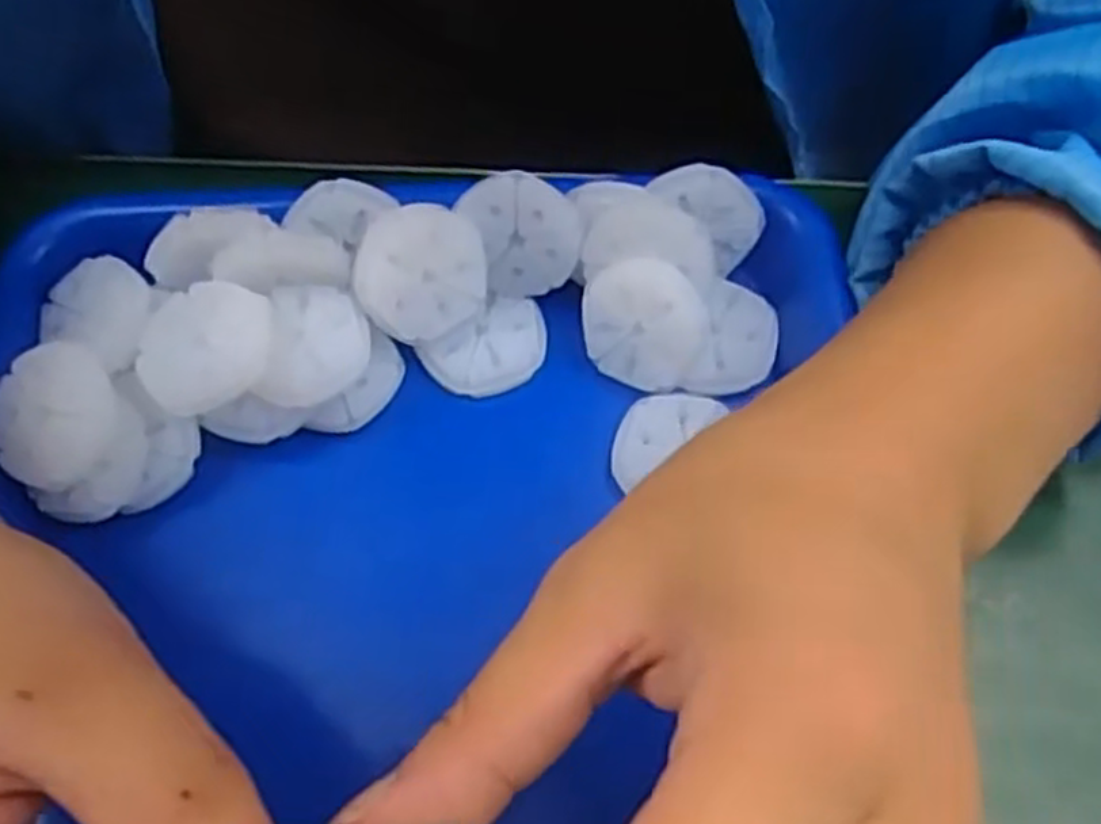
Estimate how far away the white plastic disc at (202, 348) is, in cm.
27.2
